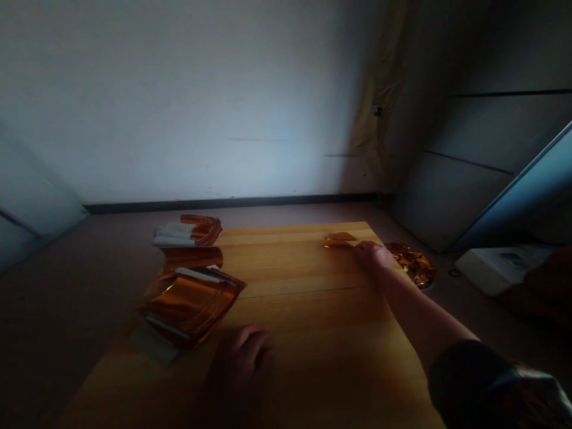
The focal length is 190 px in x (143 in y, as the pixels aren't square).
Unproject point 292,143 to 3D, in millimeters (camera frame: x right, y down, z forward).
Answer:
(54, -675, 1331)

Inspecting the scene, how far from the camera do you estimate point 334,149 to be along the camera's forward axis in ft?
4.54

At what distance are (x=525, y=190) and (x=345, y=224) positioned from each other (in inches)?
34.72

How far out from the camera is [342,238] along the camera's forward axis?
0.58m

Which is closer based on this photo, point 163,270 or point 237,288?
point 237,288

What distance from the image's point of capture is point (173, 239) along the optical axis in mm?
493

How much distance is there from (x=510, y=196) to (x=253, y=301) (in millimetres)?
1214

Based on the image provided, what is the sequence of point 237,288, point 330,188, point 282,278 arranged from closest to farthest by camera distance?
point 237,288 < point 282,278 < point 330,188

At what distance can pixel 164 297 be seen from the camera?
42.8cm

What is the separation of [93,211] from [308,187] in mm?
1871

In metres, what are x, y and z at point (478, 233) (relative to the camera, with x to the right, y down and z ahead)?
(1.091, 0.147, 0.938)

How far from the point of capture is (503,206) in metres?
0.79

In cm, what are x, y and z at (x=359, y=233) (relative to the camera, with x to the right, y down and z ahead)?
(24.4, 8.2, 59.8)

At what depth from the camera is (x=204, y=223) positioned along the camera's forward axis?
22.20 inches

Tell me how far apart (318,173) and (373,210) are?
25.06 inches

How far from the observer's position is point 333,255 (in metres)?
0.52

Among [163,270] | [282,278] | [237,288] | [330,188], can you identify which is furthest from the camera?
[330,188]

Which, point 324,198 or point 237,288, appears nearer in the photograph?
point 237,288

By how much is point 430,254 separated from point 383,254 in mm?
1012

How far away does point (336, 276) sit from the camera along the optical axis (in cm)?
45.3

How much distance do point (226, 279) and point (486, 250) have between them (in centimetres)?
134.5

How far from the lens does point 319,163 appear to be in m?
1.48
